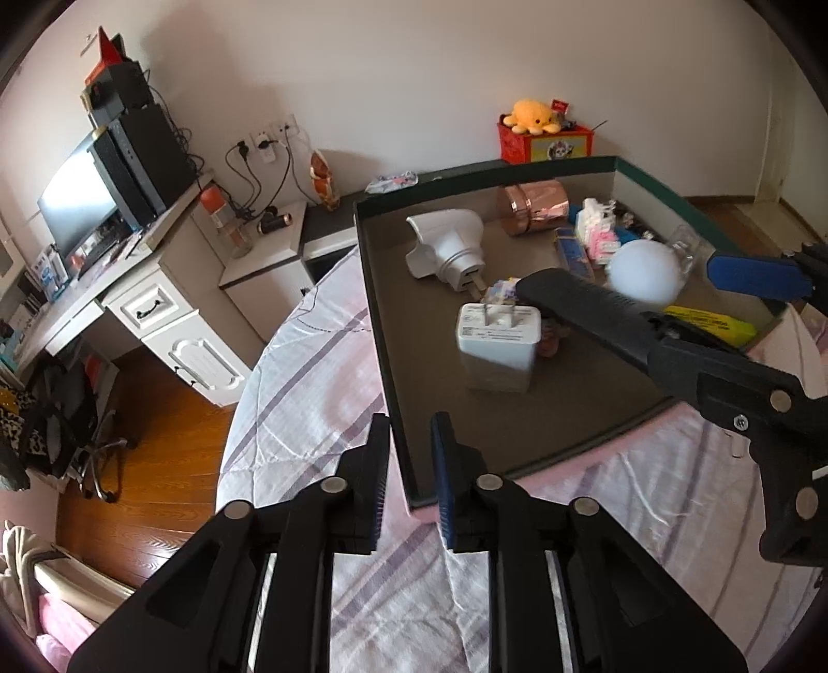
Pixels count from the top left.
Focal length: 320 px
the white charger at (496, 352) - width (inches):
1.5
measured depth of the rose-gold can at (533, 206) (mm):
229
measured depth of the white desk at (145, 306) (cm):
68.0
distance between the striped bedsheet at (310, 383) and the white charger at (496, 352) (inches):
5.0
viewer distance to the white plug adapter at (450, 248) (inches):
8.2
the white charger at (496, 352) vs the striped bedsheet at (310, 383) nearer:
white charger
